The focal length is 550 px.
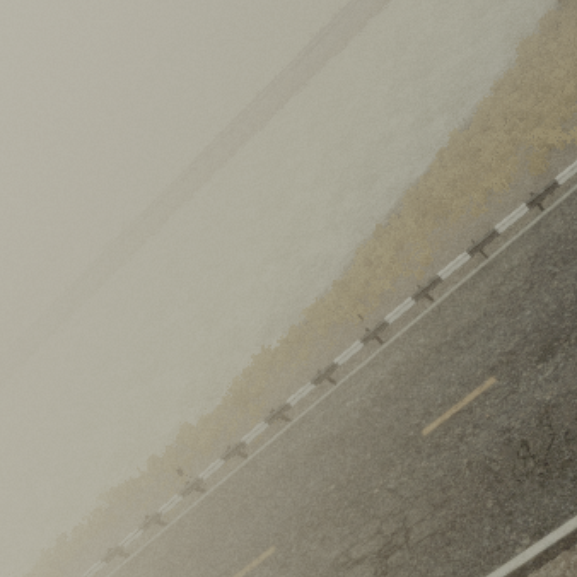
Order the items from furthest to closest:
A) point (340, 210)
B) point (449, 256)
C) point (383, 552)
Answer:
point (340, 210), point (449, 256), point (383, 552)

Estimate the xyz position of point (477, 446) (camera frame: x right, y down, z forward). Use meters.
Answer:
(4.23, 3.50, 11.73)

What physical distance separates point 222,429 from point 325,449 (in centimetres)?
619

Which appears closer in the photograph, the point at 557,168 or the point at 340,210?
the point at 557,168

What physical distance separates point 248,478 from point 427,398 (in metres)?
6.86

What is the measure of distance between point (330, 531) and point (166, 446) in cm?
1036

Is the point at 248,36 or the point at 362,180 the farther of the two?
the point at 248,36

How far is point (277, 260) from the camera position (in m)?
26.9

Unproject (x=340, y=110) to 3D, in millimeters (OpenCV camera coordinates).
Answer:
(3278, -10742, 32384)

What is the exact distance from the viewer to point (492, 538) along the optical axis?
34.2 ft

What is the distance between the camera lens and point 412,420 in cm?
1357

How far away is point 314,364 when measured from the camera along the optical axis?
61.2ft

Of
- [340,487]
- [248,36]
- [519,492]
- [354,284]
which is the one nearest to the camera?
[519,492]

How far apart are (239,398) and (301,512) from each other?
5938mm

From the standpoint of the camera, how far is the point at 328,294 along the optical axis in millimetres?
20343

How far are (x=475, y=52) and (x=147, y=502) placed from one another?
2337cm

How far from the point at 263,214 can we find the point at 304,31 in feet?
91.8

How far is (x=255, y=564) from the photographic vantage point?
15.0 meters

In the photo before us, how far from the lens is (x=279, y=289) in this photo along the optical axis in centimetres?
2495

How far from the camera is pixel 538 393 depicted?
11.2 metres

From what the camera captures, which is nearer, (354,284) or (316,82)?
(354,284)
